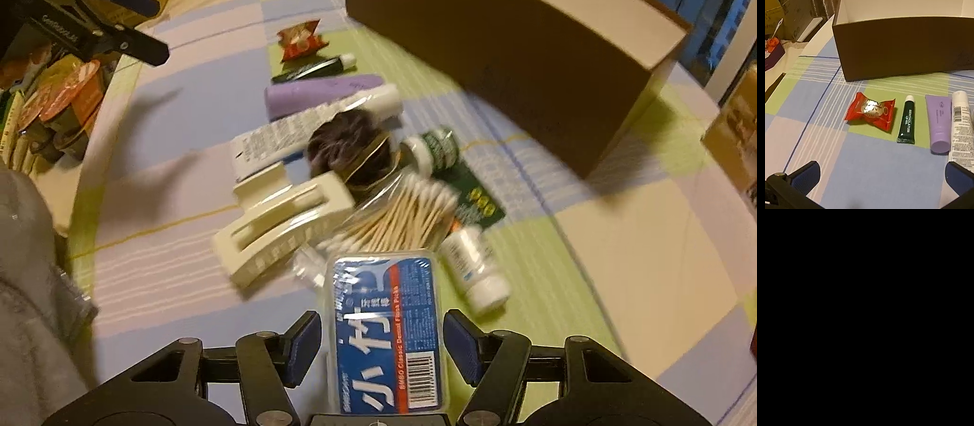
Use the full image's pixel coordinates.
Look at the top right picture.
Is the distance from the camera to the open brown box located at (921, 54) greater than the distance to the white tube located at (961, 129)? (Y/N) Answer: Y
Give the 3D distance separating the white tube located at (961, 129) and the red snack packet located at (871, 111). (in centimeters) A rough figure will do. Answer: 13 cm
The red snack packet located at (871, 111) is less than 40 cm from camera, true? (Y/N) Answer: Y
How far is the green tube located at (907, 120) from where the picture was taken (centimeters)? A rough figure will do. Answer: 28 cm
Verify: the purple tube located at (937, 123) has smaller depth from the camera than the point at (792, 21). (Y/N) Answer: Y
